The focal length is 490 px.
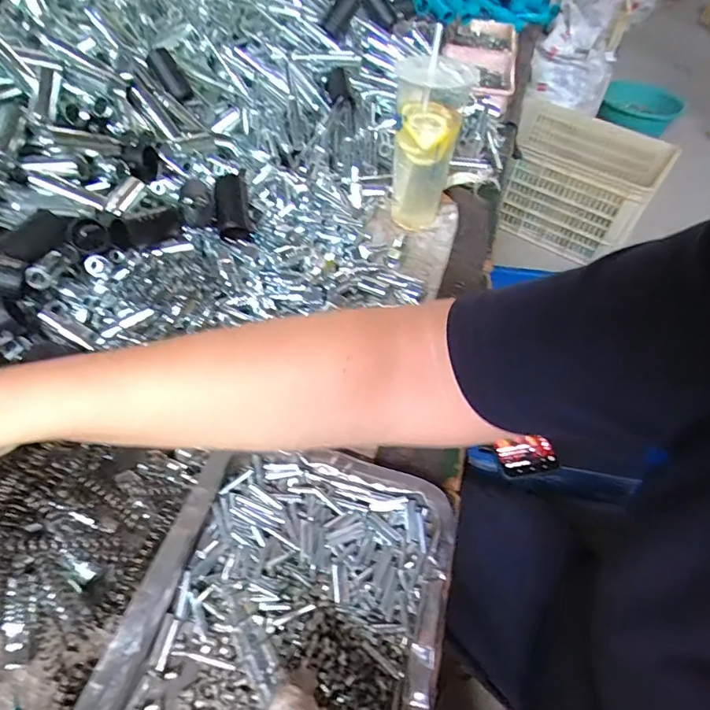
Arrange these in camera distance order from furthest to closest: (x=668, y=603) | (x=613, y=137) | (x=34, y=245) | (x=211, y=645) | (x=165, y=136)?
(x=613, y=137) > (x=165, y=136) > (x=34, y=245) > (x=211, y=645) > (x=668, y=603)

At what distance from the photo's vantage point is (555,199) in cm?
171.7

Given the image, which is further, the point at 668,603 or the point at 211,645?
the point at 211,645

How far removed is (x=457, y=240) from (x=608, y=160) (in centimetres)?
194.0

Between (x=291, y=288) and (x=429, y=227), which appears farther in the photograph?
(x=429, y=227)

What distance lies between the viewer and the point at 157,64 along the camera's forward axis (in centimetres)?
65.8

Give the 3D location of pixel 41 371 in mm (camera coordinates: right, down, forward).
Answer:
(-166, 9, 257)

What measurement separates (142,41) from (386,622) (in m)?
0.785

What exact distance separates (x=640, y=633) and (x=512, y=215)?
1.785 m

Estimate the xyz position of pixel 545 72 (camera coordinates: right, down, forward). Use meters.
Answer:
(0.800, -1.183, 2.044)

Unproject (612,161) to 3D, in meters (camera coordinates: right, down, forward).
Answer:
(1.120, -0.842, 2.125)

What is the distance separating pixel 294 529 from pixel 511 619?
0.899 feet

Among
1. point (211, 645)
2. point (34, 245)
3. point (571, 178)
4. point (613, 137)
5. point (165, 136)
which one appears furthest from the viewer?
point (613, 137)

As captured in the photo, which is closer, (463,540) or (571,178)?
(463,540)

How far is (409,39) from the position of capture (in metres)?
0.933

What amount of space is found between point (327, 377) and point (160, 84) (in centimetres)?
60.9

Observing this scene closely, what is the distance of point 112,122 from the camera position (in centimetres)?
56.3

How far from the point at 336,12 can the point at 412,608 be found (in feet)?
3.151

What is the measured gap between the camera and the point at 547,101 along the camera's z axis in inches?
85.04

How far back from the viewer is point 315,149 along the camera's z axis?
0.675m

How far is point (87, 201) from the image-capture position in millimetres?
503

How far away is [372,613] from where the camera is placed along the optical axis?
0.316 m

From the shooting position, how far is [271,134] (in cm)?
70.0
